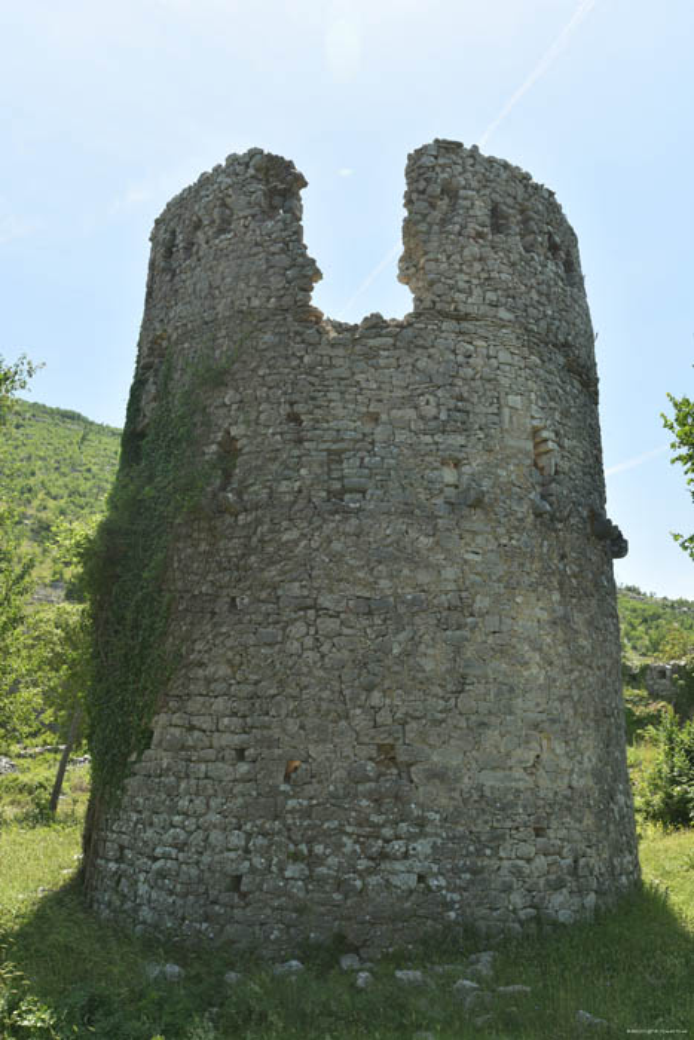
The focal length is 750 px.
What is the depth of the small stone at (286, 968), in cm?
705.5
